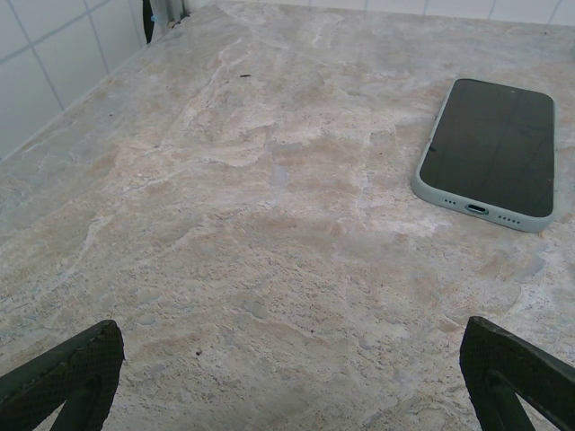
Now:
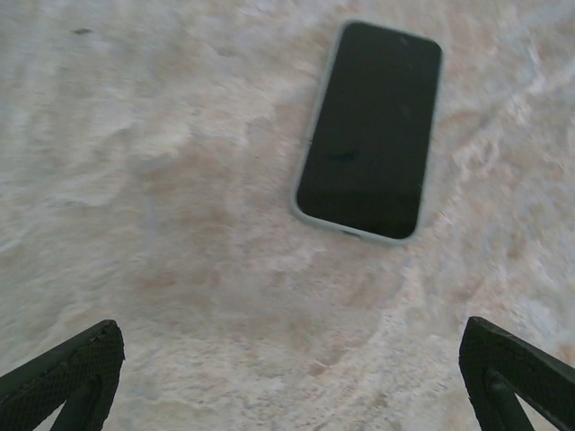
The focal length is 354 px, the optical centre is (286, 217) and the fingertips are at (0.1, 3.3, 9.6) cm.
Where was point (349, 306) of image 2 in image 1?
[481, 274]
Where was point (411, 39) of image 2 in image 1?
[521, 90]
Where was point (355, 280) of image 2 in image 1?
[485, 253]
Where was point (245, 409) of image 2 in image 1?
[362, 349]
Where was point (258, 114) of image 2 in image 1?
[381, 128]
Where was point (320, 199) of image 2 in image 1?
[443, 177]
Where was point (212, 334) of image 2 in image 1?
[330, 272]
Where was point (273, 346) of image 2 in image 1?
[396, 294]
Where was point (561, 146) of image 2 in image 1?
out of view
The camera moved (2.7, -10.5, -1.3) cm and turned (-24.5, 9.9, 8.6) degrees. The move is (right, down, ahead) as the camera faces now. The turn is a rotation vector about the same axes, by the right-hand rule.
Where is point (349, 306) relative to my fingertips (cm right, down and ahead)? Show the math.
Match in image 1: (481, 274)
Lens distortion: small
Corrected for the turn = (481, 274) rotated by (24.5, -9.9, -8.6) degrees = (408, 97)
Disparity in y = 97 - 306 = -209 px
Pixels from centre = 97 - 217 = -120 px
Depth = (focal length × move down - pixels from centre × move ahead) / disparity = (354 × (-10.5) - (-120) × (-1.3)) / (-209) = (-3717 - 156) / (-209) = -3873 / (-209) = 18.5 cm
Right of the camera = (x - centre x) × depth / focal length = (349 - 286) × 18.5 / 354 = 3.3 cm
Down from the camera = (y - centre y) × depth / focal length = (306 - 217) × 18.5 / 354 = 4.7 cm
Offset = (right, down, depth) - fingertips = (3.3, 4.7, 18.5) - (0.1, 3.3, 9.6) = (3.2, 1.4, 8.9) cm
Between the fingers? no
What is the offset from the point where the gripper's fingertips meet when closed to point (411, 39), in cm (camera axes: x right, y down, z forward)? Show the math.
Match in image 1: (521, 90)
Lens distortion: small
Corrected for the turn = (521, 90) rotated by (24.5, -9.9, -8.6) degrees = (460, -140)
Disparity in y = -140 - 39 = -179 px
Pixels from centre = -140 - 217 = -357 px
Depth = (focal length × move down - pixels from centre × move ahead) / disparity = (354 × (-10.5) - (-357) × (-1.3)) / (-179) = (-3717 - 464.1) / (-179) = -4181.1 / (-179) = 23.4 cm
Right of the camera ≈ 8.4 cm
Down from the camera ≈ -11.9 cm
Offset = (right, down, depth) - fingertips = (8.4, -11.9, 23.4) - (0.1, 3.3, 9.6) = (8.3, -15.2, 13.8) cm
Between the fingers? no
